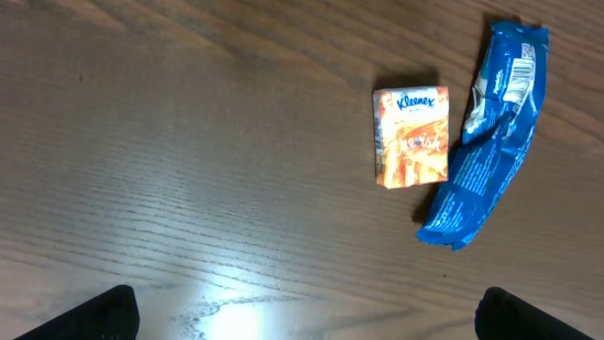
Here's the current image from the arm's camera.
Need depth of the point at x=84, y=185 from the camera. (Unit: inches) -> 10.1 inches or so.
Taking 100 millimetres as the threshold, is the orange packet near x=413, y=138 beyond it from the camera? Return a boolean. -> true
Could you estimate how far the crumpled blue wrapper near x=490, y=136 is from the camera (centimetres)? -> Estimated at 28.3 centimetres.
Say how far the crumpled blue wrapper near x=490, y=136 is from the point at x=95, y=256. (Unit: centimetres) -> Close to 32.0 centimetres.
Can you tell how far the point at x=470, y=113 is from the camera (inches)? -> I'd say 11.4 inches.
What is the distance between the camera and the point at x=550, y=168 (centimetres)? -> That's 33.1 centimetres.
